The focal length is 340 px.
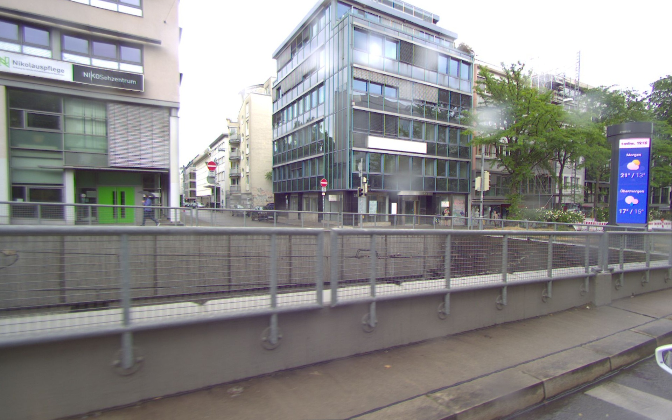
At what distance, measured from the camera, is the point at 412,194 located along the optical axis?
1218 inches

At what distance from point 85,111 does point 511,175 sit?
31.1 m

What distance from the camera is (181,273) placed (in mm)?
9766

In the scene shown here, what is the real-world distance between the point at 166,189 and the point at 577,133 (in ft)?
104

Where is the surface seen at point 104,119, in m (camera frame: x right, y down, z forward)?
(-12.81, -4.90, 18.90)

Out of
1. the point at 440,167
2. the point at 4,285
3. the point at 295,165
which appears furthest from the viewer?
the point at 440,167

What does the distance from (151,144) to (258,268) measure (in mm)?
13428

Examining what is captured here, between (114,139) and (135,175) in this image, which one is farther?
(135,175)

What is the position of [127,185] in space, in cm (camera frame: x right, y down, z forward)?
(-1268, -156, 2066)

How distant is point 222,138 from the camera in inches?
2782

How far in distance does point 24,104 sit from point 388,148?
24.1 m

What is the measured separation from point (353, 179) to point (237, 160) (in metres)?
37.7

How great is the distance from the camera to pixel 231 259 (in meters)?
10.5

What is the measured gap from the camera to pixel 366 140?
27.5 m

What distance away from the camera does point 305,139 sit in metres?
34.1

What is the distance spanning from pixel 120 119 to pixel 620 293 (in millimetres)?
22447

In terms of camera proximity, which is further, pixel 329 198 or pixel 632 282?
pixel 329 198

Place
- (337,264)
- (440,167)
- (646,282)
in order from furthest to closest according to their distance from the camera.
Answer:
(440,167)
(337,264)
(646,282)

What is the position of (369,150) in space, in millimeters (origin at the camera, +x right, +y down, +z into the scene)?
(2477, -4860, 27989)

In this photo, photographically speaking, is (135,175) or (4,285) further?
(135,175)

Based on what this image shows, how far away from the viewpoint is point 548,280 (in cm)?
485

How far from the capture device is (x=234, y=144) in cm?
5964

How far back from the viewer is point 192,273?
9.89m
